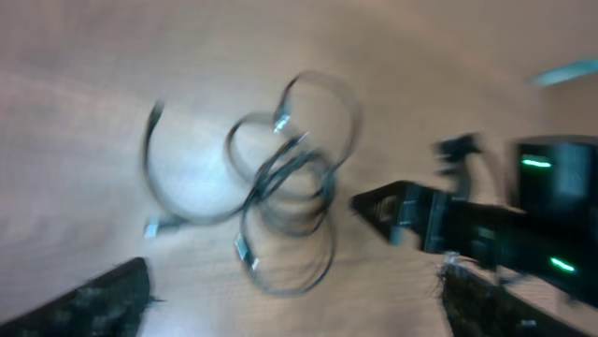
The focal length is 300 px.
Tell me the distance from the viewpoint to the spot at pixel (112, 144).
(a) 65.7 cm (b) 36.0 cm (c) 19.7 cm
(b)
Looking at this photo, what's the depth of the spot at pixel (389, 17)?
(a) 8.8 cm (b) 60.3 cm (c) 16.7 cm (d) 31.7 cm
(b)
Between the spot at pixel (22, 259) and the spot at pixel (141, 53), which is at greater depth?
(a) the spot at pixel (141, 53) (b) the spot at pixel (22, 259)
(a)
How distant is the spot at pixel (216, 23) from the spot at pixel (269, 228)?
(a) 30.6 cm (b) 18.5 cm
(a)
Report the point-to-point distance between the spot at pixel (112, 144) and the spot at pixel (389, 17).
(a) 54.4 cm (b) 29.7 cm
(a)
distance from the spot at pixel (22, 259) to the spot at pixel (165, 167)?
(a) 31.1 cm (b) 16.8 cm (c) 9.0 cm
(b)
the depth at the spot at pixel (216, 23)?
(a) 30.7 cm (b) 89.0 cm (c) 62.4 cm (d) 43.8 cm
(d)
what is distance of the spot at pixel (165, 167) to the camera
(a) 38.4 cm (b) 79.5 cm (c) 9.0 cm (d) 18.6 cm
(a)
